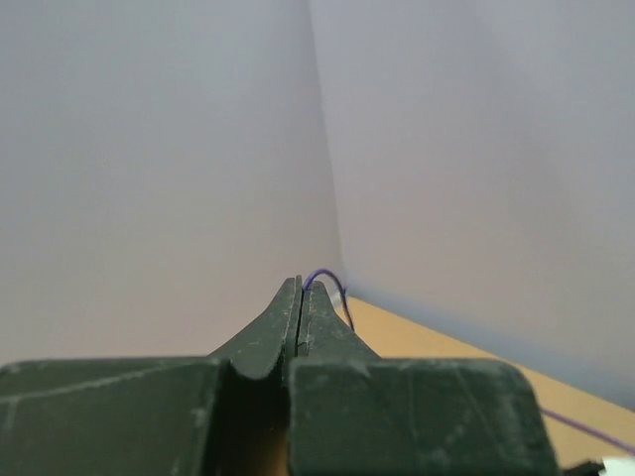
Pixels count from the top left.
(1) Tell which is farther away: the spot at pixel 15,82 or the spot at pixel 620,109.
Solution: spot at pixel 620,109
(2) Which of these two is further from the camera: the spot at pixel 149,255, the spot at pixel 276,68?
Solution: spot at pixel 276,68
(3) How much farther off is the spot at pixel 609,377 than the spot at pixel 128,47? [m] Number only.
Solution: 0.211
(4) How far do you reckon the spot at pixel 15,82 is from the spot at pixel 128,47? [m] Number only.
Solution: 0.149
(5) How far away does the spot at pixel 77,47 sit from the point where this was shot? [m] Number only.
Solution: 0.484
(6) What's the as-the-crow-flies distance from the spot at pixel 149,255 to the spot at pixel 609,377? [m] Number only.
Solution: 0.877
